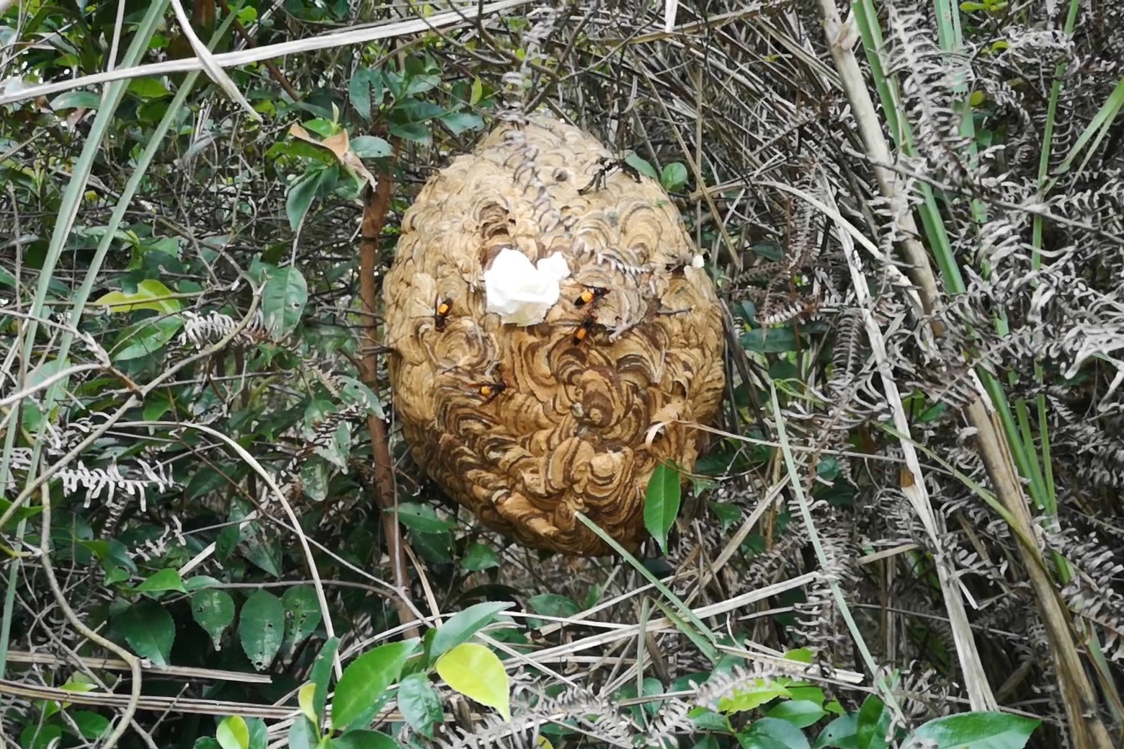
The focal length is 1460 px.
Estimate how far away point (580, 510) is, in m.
1.105
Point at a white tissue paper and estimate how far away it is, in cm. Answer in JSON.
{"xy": [524, 286], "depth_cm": 107.3}
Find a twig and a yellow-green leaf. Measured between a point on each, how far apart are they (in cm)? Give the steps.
Twig: at (372, 381), depth ≈ 121.0 cm
Yellow-green leaf: at (140, 299), depth ≈ 114.5 cm
Difference across the image ≈ 18.4 cm
Depth difference = 121.0 − 114.5 = 6.5 cm
Distance = √(difference across the image² + depth difference²) = √(18.4² + 6.5²) = 19.5 cm
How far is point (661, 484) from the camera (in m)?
1.100
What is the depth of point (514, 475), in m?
1.113
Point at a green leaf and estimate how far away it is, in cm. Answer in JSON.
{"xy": [979, 731], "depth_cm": 92.7}
